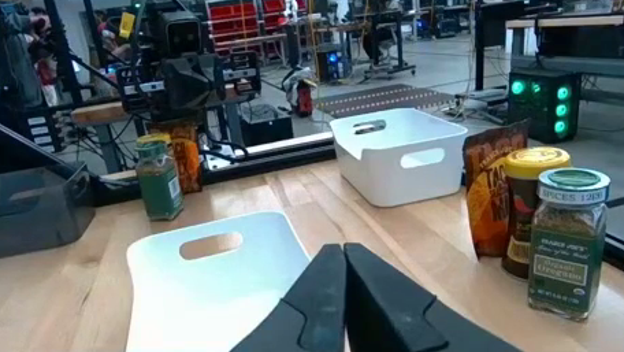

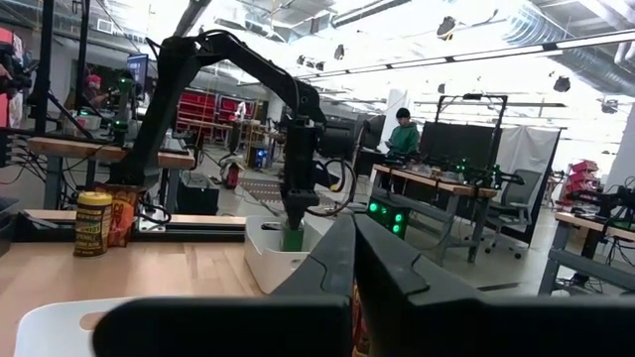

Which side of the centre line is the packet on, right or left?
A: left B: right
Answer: A
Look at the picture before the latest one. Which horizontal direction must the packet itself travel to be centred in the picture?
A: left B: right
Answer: A
